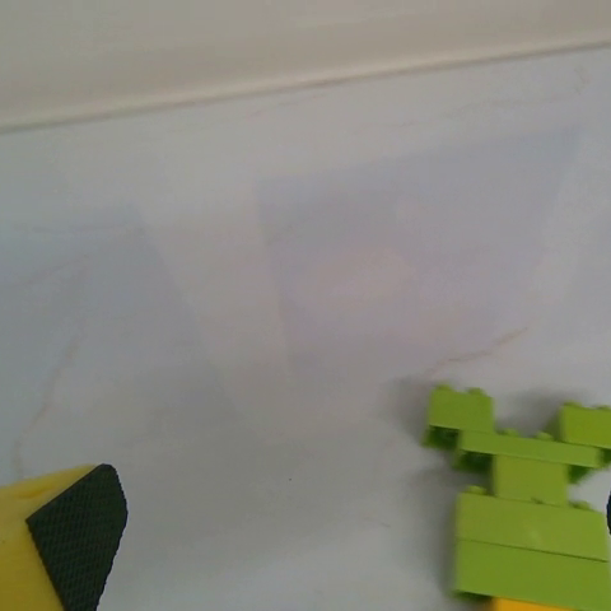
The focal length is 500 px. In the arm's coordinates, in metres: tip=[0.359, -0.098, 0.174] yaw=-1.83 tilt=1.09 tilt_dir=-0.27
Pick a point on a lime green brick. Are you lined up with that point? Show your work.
Lime green brick: at (568, 582)
Spot straight below the gripper: (357, 596)
Error right in the image ≈ 0.083 m
Error up in the image ≈ 0.001 m
Image right, in the arm's axes = (cos(yaw), sin(yaw)) = (cos(-1.83), sin(-1.83)) = (-0.256, -0.967)
Image up, in the arm's axes = (-sin(yaw), cos(yaw)) = (0.967, -0.256)
Move = error right · image right + error up · image up = 0.083 · (-0.256, -0.967) + 0.001 · (0.967, -0.256) = (-0.020, -0.081) m
New position = tip + move = (0.359, -0.098) + (-0.020, -0.081) = (0.339, -0.179) m
Distance to move = √((-0.020)² + (-0.081)²) = 0.083 m
Lined up (within 0.02 m)? 0.083 ≥ 0.02, so no
